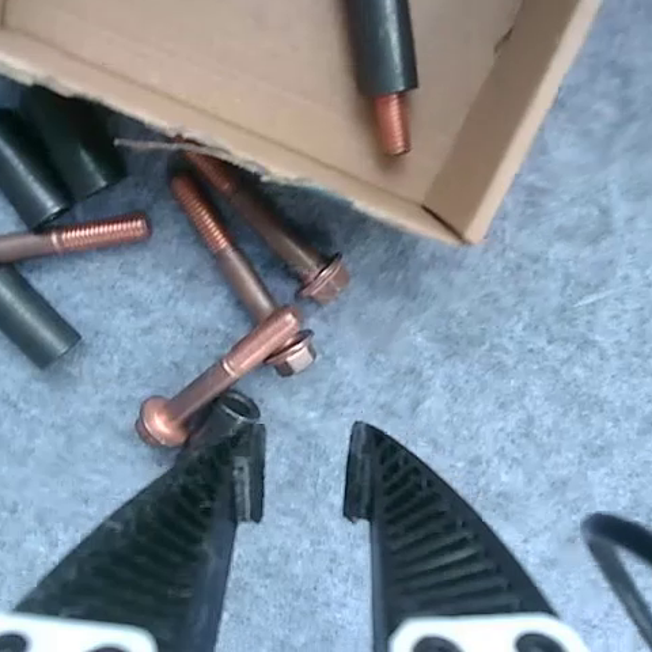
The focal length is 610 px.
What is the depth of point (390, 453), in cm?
11.9
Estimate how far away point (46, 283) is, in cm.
21.2
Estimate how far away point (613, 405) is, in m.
0.22
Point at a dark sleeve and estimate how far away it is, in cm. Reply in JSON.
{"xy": [381, 53], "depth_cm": 17.5}
